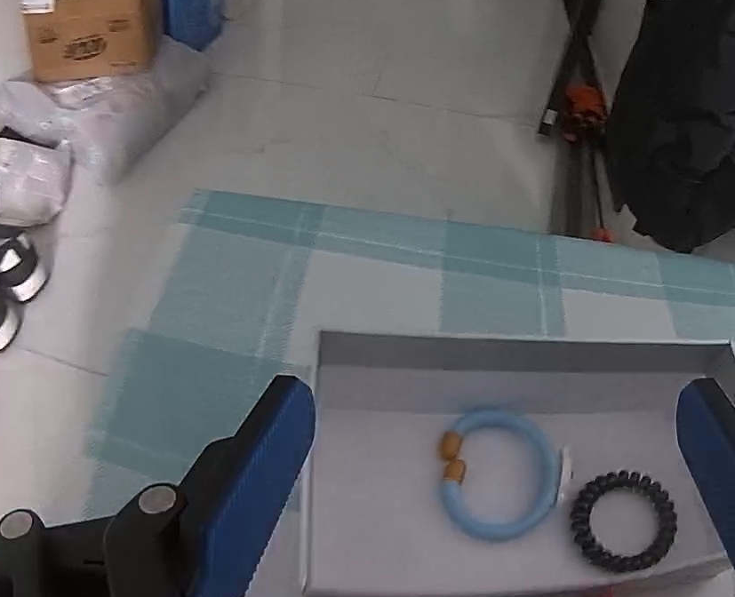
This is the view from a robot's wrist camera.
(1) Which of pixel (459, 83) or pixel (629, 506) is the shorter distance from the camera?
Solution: Pixel (629, 506)
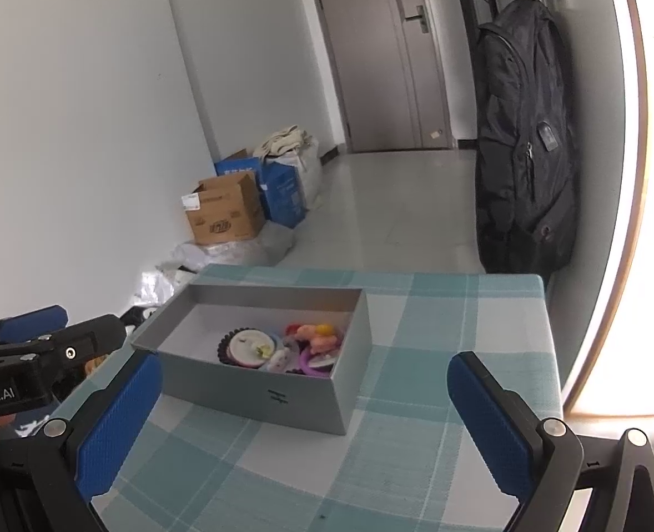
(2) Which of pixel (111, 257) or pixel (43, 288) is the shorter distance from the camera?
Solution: Pixel (43, 288)
